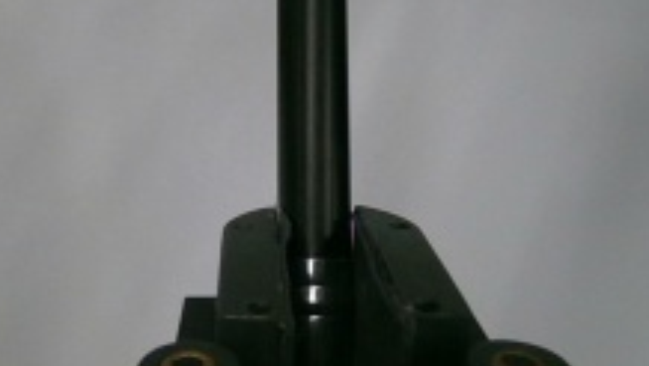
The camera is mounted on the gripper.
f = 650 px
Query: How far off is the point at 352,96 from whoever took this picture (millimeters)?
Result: The point at 352,96 sits about 228 mm away.
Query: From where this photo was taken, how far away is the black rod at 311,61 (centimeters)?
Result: Around 9.0 cm.
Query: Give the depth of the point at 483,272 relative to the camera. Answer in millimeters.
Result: Its depth is about 207 mm.
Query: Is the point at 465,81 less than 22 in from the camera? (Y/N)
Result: Y
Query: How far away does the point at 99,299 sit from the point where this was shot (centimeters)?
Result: Its depth is about 18.7 cm.
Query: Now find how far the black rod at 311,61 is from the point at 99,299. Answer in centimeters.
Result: Roughly 12.8 cm.
